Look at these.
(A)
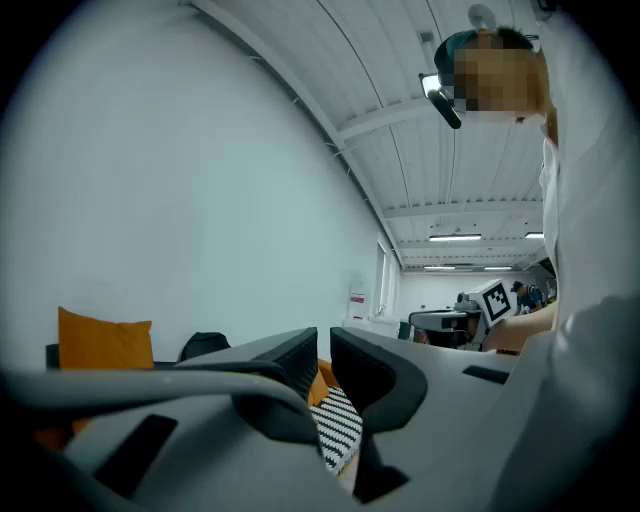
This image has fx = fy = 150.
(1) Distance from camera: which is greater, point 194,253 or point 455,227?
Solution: point 455,227
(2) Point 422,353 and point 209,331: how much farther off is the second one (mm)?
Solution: 513 millimetres
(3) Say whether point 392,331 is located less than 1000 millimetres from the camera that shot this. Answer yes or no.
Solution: no
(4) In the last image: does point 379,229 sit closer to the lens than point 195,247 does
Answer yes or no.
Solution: no
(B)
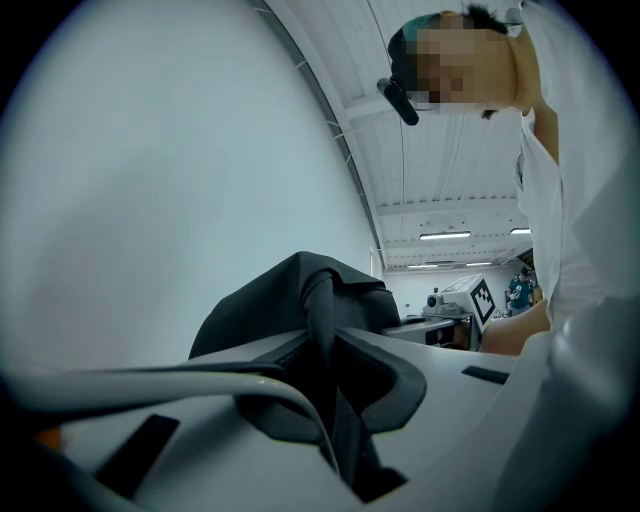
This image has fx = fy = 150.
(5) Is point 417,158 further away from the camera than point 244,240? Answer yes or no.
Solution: yes
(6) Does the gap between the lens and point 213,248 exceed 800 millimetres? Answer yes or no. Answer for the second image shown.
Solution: no
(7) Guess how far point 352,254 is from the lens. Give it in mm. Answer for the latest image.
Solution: 1563 millimetres
